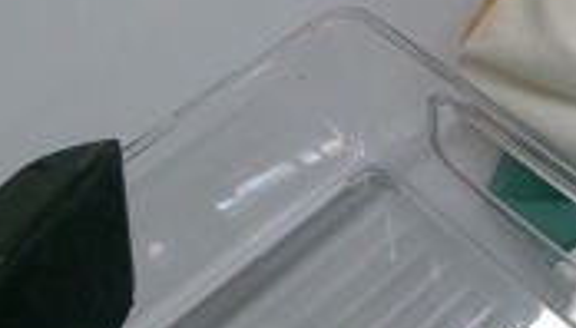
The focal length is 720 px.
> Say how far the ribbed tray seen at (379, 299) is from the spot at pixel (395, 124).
Roughly 7.3 centimeters.
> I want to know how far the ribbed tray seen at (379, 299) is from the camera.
Roughly 23.2 centimeters.
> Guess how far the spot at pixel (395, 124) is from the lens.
Roughly 27.3 centimeters.
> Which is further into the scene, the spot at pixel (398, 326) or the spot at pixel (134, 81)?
The spot at pixel (134, 81).
